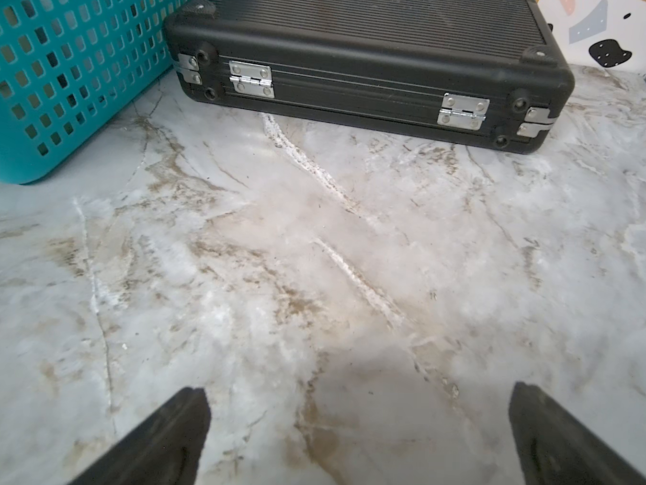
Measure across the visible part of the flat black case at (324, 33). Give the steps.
Physical size ≈ 27.9 cm
Edges: (177, 9), (571, 73)
Size in the image = √((571 - 177)² + (73 - 9)²) = 399 px
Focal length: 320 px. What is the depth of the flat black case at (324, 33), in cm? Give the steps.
Distance from the camera = focal length × physical size / size in the image = 320 × 27.9 / 399 = 22.4 cm
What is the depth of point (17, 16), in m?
0.163
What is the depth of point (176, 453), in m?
0.083
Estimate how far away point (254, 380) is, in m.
0.150
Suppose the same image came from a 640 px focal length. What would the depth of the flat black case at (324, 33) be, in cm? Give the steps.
Distance from the camera = focal length × physical size / size in the image = 640 × 27.9 / 399 = 44.8 cm
